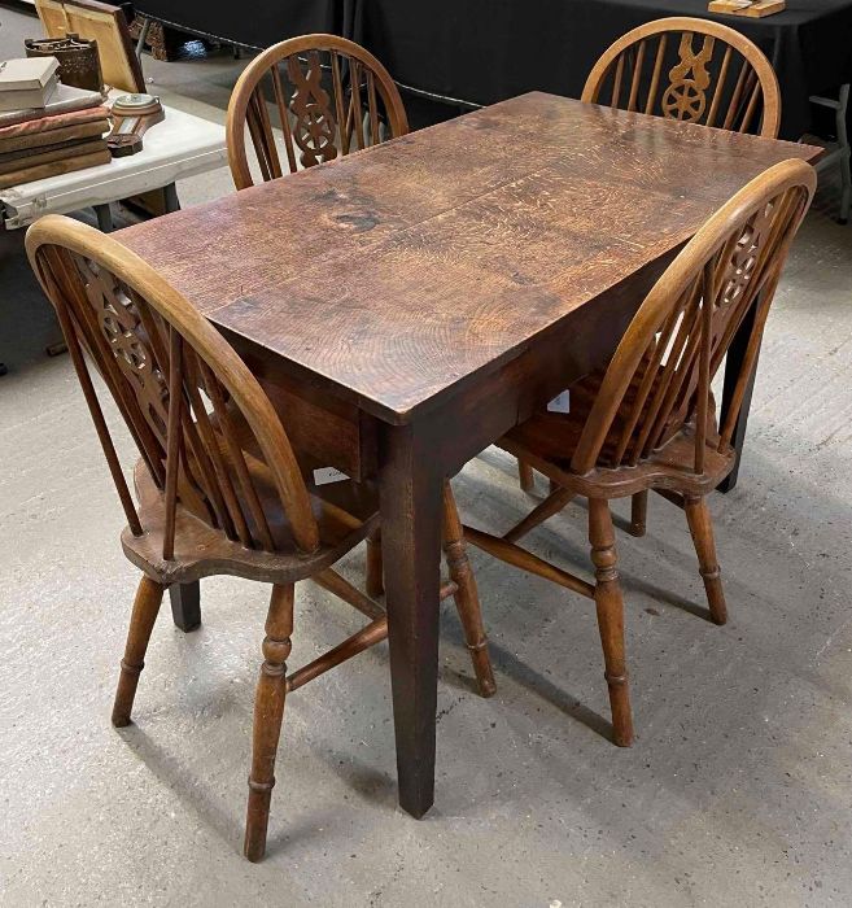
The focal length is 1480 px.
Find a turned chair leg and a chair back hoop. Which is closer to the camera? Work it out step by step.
Turned chair leg: pixel (267, 719), depth ≈ 219.9 cm
Chair back hoop: pixel (169, 389), depth ≈ 192.9 cm
Comparison: 192.9 < 219.9
Closer to the camera: chair back hoop
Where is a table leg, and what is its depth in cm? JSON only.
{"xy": [411, 605], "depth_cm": 204.7}
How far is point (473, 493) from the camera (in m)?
3.025
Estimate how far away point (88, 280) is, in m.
1.911
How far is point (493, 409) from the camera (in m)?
2.055
